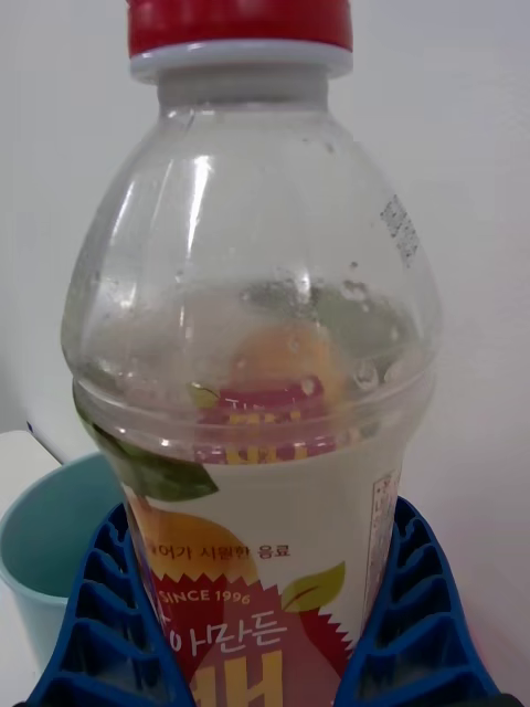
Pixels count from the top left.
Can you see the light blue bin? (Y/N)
Y
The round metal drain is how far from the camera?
I can't answer that: there isn't a round metal drain in the photo.
